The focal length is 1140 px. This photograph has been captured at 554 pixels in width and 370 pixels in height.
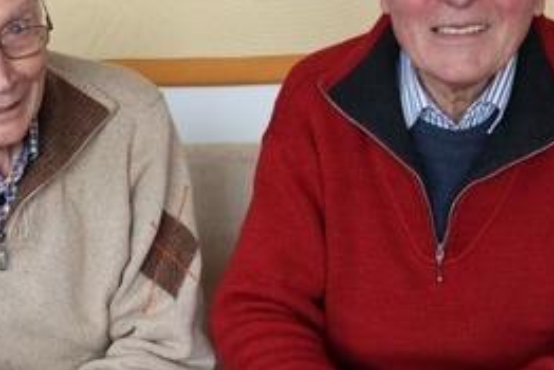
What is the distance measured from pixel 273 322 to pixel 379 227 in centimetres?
17

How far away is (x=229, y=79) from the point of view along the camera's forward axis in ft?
7.14

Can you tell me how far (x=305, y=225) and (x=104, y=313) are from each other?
0.30m

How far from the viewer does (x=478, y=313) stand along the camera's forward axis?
4.51 feet

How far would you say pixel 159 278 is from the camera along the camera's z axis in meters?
1.49

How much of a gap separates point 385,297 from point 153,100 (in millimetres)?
433

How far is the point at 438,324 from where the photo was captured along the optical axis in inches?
54.3

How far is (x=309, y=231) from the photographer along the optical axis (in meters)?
1.41

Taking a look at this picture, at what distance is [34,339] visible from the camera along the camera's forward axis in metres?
1.45

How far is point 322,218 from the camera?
1.43 m

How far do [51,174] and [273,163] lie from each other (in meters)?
0.28

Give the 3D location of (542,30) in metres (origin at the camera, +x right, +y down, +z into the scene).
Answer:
(0.33, -0.19, 1.47)

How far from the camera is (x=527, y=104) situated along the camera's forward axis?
1397mm

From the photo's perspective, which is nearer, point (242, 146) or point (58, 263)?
point (58, 263)

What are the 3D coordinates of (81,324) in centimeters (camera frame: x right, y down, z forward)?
(-26, 18, 147)

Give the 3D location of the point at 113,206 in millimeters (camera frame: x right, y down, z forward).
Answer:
(-216, 28, 1487)

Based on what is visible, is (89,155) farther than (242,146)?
No

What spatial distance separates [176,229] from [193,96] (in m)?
0.71

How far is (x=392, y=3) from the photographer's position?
4.58 ft

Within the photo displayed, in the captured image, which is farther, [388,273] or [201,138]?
[201,138]

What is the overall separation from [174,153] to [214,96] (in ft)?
2.12
